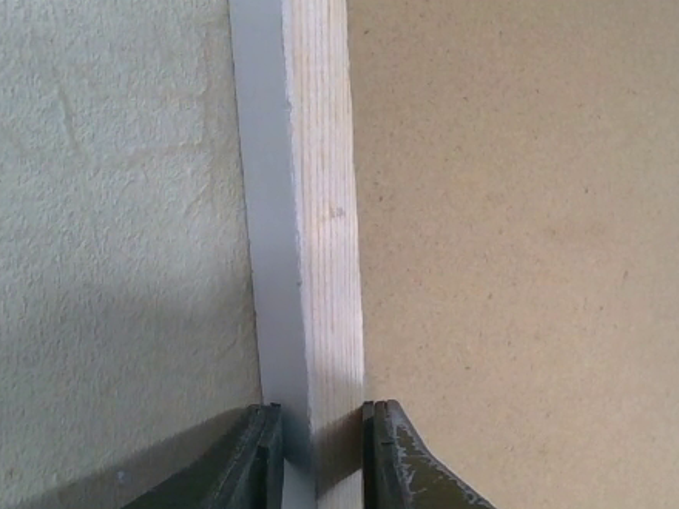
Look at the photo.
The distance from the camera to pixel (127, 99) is 12.9 cm.
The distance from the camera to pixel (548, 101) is 19.1 cm.
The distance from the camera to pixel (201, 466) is 10.2 cm.
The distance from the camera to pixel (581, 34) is 19.7 cm.
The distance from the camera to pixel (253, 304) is 14.8 cm.
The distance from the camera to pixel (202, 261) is 14.1 cm.
